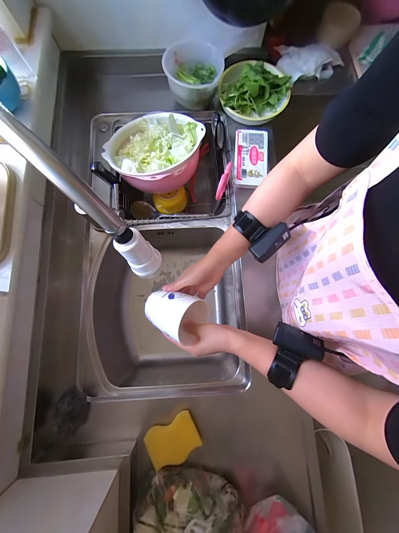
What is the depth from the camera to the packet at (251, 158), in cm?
54.5
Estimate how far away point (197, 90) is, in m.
0.517
